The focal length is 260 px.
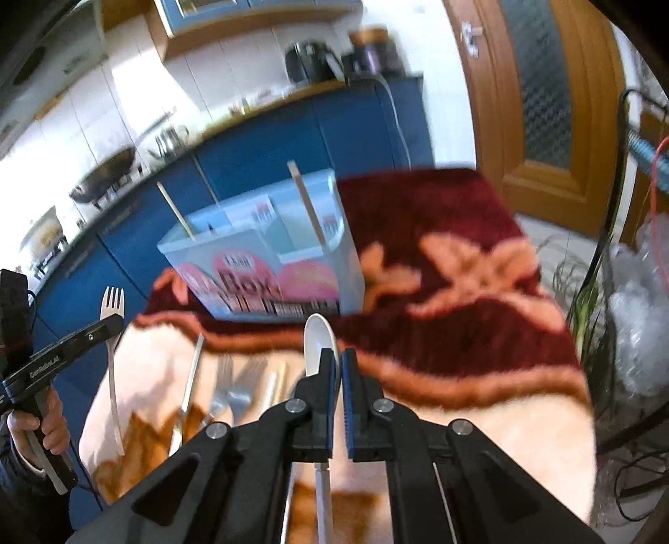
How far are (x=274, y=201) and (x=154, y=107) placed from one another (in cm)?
119.3

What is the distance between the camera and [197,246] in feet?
0.640

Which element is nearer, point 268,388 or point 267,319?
point 268,388

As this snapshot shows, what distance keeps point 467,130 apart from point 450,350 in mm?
1425

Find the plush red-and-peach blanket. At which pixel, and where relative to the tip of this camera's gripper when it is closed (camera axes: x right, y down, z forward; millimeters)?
(460, 334), offset (93, -3, 47)

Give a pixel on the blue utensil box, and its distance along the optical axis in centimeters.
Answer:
[259,260], 19.5 centimeters

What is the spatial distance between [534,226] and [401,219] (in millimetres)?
1215

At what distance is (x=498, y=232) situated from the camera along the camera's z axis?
236 millimetres

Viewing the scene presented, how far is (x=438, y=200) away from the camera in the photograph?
0.315 meters

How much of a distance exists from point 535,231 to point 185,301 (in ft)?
4.742

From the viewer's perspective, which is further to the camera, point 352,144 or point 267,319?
point 352,144

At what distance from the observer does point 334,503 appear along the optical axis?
11.9 centimetres

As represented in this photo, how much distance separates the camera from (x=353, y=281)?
225 millimetres

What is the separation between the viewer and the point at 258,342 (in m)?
0.233

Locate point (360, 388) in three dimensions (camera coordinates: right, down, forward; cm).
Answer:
(0.9, 3.6, 9.0)

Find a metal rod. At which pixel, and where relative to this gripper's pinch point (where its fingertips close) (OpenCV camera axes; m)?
[190, 376], offset (-0.151, 0.053, 0.095)

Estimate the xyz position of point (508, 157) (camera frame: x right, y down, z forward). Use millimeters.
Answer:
(856, -656, 931)

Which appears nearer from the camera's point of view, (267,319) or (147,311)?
(267,319)

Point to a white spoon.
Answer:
(316,339)

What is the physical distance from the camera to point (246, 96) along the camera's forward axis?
3.207 feet

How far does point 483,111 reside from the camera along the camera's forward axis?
844 millimetres
